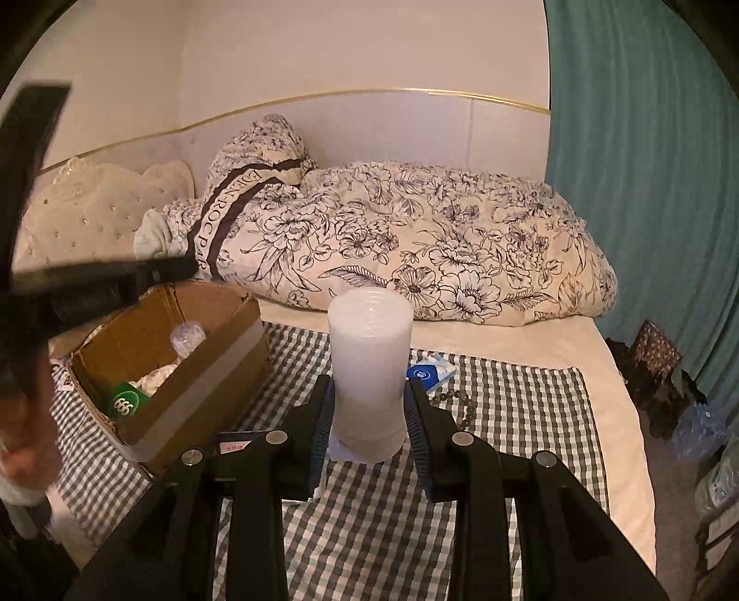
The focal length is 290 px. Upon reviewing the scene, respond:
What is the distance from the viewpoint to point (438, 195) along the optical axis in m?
0.690

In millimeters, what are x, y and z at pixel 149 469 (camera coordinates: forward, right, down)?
(200, -234, 170)

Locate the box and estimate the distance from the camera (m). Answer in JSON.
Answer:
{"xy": [203, 384], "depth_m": 0.287}

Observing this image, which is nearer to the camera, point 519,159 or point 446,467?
point 446,467

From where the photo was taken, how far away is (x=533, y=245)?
1.800 feet

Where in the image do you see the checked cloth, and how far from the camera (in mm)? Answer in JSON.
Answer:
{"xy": [508, 416], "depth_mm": 362}

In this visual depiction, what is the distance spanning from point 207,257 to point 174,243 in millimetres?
236

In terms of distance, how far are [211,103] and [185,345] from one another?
5.304ft

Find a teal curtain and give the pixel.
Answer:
(647,185)

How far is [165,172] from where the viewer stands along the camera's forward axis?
4.104 ft

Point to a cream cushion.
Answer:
(83,208)

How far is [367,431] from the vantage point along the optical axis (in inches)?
4.95

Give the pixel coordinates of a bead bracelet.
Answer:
(468,406)

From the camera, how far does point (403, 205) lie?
2.229 feet

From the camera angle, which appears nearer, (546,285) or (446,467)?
(446,467)

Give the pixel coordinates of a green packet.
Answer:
[127,402]

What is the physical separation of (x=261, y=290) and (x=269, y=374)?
0.725 ft

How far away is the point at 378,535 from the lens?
0.238 m

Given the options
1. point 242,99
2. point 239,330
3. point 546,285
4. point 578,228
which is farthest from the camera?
point 242,99

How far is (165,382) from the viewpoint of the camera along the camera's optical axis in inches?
9.13

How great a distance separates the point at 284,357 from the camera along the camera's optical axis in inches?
19.25

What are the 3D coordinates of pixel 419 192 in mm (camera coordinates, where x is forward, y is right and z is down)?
(693, 132, -308)

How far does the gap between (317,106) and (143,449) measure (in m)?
1.376
